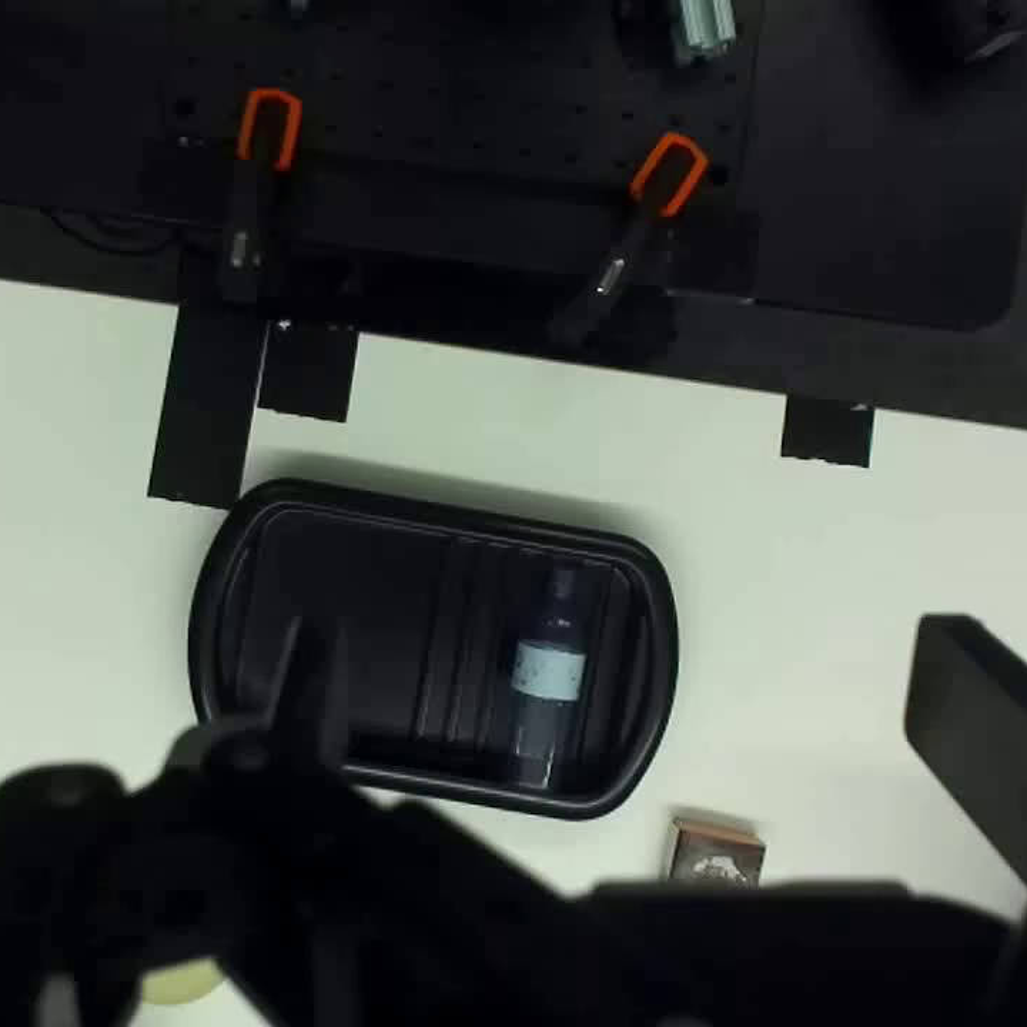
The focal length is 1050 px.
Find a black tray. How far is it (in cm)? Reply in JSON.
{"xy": [420, 572], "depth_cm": 57.7}
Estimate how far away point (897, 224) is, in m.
0.581
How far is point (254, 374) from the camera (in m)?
0.581
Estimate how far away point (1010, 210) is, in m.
0.583
